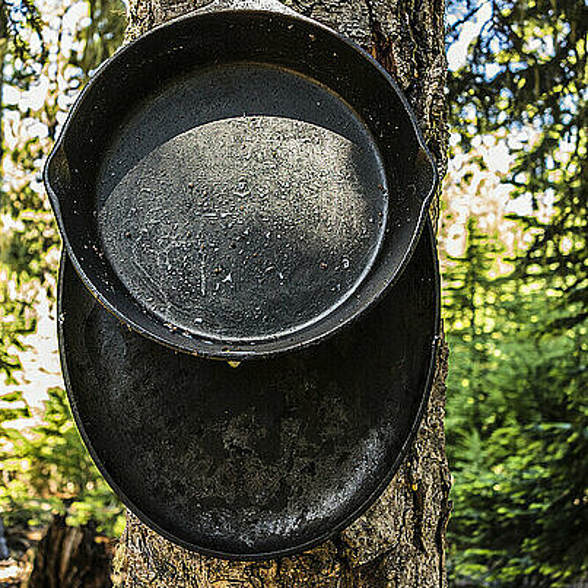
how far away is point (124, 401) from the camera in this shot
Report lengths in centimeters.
roughly 97.8 cm
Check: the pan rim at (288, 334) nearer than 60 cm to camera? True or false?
false
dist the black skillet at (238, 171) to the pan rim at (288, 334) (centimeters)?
roughly 14.0 cm
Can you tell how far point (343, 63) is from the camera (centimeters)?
roughly 94.5 cm
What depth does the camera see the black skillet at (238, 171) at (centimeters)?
roughly 94.9 cm
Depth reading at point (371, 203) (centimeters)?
roughly 94.1 cm
